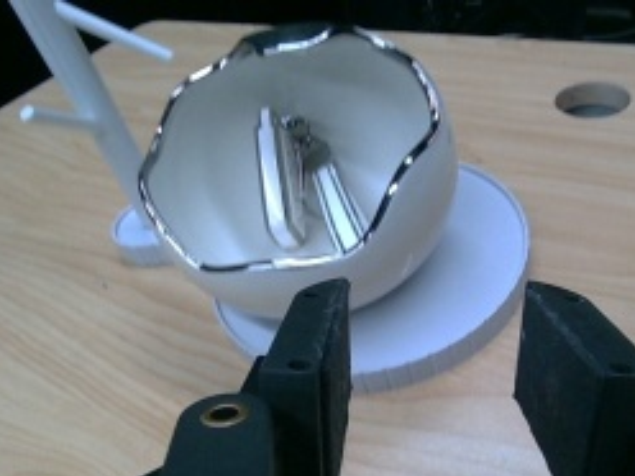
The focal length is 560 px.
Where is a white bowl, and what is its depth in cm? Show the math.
Pixel: (311, 57)
Edges: (177, 257), (433, 87)
Apparent size = √((433 − 177)² + (257 − 87)²) = 307 px
Physical size ≈ 12.2 cm
Distance = focal length × physical size ÷ apparent size = 560 × 12.2 ÷ 307 = 22.3 cm
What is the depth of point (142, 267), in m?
0.338
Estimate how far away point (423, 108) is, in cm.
23.5
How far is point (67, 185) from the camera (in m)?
0.424
